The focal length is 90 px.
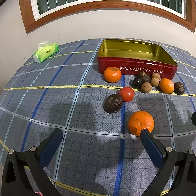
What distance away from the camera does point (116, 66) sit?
22.1cm

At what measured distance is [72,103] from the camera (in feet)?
0.649

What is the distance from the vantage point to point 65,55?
14.95 inches

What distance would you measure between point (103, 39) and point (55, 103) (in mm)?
472

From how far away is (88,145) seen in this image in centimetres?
13.8

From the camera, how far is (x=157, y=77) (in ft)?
0.641

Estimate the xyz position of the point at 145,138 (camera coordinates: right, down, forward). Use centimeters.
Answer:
(5.3, 4.5, 8.7)

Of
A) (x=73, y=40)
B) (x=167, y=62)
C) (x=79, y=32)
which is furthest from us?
(x=73, y=40)

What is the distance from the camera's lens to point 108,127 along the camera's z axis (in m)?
0.153

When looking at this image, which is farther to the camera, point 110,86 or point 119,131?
point 110,86

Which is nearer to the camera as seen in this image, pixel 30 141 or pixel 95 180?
pixel 95 180

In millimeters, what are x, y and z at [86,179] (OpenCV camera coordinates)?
(-19, 125, 100)

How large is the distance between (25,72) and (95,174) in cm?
52.5

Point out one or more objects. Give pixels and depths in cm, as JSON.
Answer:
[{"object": "red tomato", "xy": [126, 93], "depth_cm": 16.9}, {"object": "empty red toffee tin", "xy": [137, 68], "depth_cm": 21.4}, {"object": "green tissue pack", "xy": [46, 50], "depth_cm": 37.6}]

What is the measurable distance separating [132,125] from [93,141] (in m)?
0.068

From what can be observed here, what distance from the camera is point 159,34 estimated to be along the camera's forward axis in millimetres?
484

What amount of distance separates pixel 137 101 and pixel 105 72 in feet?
0.314

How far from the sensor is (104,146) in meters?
0.134
